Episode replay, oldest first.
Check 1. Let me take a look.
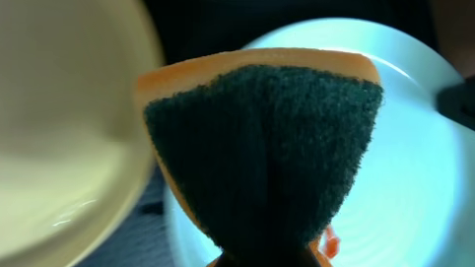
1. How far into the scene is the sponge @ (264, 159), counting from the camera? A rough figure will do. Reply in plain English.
From the lens, the sponge @ (264, 159) is about 65 millimetres away.
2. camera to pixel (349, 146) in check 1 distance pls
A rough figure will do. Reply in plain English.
Seen from the camera, pixel (349, 146) in check 1 lies at a depth of 65 millimetres.
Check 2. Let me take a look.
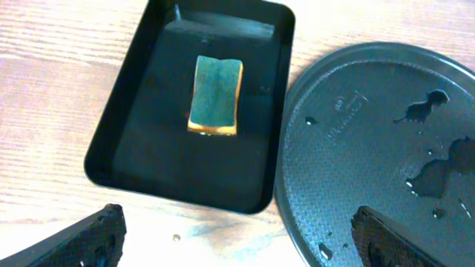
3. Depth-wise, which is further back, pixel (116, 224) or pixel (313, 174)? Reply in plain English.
Comparing pixel (313, 174) and pixel (116, 224), the more distant object is pixel (313, 174).
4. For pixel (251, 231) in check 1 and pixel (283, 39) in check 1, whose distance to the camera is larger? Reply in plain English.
Looking at pixel (251, 231) in check 1 and pixel (283, 39) in check 1, the one further back is pixel (283, 39) in check 1.
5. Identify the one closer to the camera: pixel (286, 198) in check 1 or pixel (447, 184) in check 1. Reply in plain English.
Weighing pixel (286, 198) in check 1 against pixel (447, 184) in check 1 for camera distance, the nearer is pixel (286, 198) in check 1.
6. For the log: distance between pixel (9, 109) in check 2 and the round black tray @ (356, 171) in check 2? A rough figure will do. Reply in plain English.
Straight-line distance, pixel (9, 109) in check 2 to the round black tray @ (356, 171) in check 2: 420 millimetres.
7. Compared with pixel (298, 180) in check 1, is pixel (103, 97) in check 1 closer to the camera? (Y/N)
N
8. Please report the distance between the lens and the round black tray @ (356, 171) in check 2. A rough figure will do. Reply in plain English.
The distance from the camera to the round black tray @ (356, 171) in check 2 is 294 millimetres.
